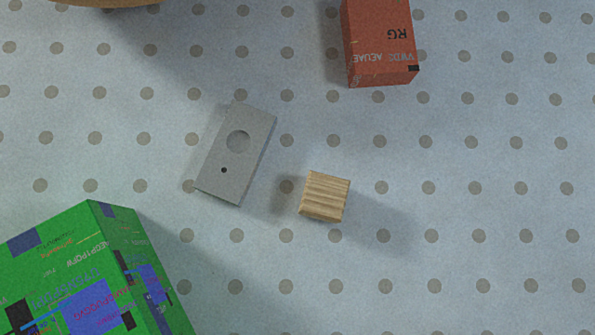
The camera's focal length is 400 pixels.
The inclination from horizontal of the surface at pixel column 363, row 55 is 0°.
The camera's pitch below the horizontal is 79°.
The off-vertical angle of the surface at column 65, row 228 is 90°.
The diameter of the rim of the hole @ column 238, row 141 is 0.017 m.
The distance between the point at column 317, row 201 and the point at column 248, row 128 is 0.071 m.
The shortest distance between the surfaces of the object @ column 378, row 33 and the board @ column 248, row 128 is 0.061 m.
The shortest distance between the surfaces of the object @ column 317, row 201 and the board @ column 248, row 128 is 0.035 m.
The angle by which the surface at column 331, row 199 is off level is 0°.
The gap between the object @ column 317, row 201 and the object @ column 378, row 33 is 0.074 m.
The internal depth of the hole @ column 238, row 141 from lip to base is 0.006 m.
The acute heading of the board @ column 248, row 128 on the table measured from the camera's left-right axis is 68°.
